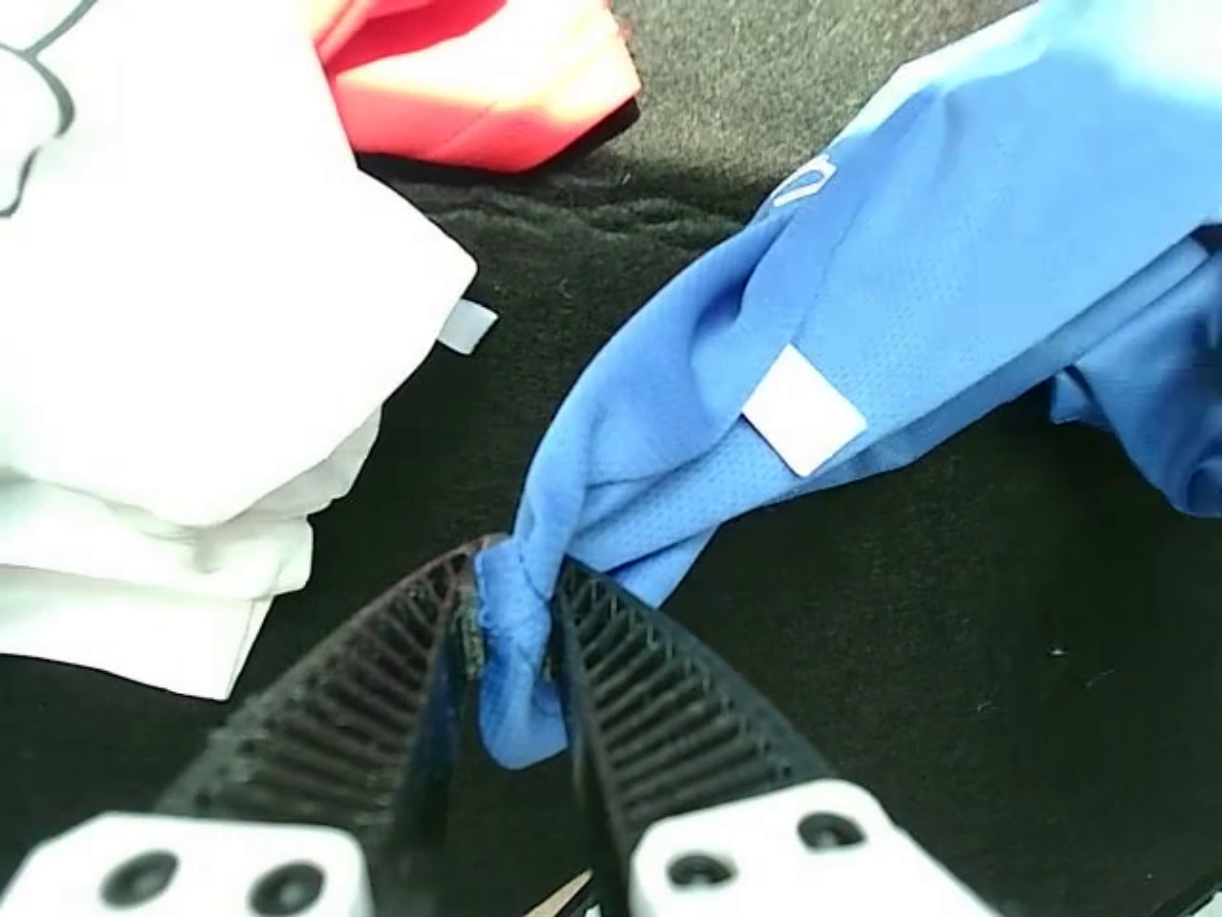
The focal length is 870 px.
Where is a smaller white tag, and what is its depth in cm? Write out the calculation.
Location: (464, 327)
Endpoints: (454, 349), (480, 305)
Size in the image = sqrt((480 - 454)^2 + (349 - 305)^2) = 51 px
Physical size: about 1.4 cm
Depth = focal length * physical size / size in the image = 870 * 1.4 / 51 = 23.9 cm
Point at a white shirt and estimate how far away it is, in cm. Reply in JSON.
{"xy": [170, 287], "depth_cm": 16.6}
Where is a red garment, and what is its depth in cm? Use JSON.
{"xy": [487, 77], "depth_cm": 18.6}
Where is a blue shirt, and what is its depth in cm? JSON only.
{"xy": [915, 268], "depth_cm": 13.9}
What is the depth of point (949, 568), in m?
0.26
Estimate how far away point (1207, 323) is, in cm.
18.3
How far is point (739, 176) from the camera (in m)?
0.21
